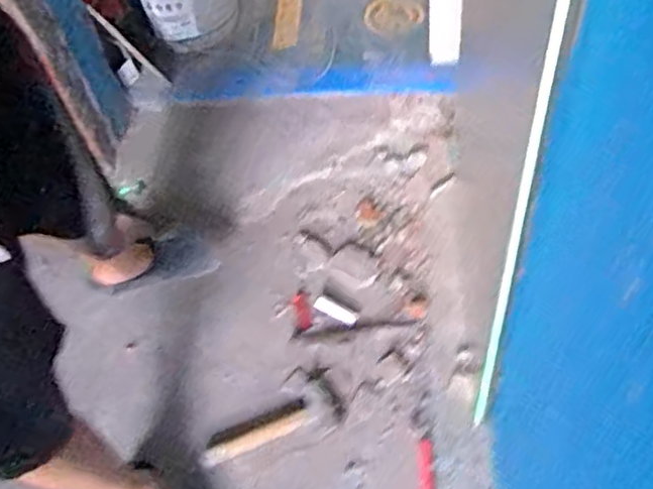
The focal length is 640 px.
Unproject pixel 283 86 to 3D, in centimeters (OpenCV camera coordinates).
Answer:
(-9.7, -35.9, 146.1)

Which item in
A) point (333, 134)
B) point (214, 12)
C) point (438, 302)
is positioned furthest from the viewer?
point (214, 12)

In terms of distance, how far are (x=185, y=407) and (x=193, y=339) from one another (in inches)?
5.07

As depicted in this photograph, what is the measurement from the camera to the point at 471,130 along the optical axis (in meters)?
1.306

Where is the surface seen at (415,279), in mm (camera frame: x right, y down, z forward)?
(167, 66, 1197)

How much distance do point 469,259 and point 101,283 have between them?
2.200 feet

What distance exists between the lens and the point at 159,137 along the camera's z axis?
1429 mm

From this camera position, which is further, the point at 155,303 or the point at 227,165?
the point at 227,165

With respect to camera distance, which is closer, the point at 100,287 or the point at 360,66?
the point at 100,287

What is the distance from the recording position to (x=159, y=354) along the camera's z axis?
117.2 centimetres

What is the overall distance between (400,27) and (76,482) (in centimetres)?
115.3

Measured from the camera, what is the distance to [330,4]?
1.548 m

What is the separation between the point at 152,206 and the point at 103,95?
0.268 metres

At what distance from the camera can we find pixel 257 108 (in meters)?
1.453

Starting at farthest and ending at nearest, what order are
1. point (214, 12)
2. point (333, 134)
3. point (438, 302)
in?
1. point (214, 12)
2. point (333, 134)
3. point (438, 302)

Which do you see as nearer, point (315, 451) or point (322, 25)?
point (315, 451)

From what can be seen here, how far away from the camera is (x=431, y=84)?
1378 mm

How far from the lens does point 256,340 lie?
46.25 inches

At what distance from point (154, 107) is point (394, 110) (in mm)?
534

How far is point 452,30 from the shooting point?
1.365 meters

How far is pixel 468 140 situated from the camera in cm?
130.1

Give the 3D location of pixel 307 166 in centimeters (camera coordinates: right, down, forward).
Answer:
(-4.0, -16.5, 137.0)

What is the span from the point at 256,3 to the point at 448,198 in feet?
2.557
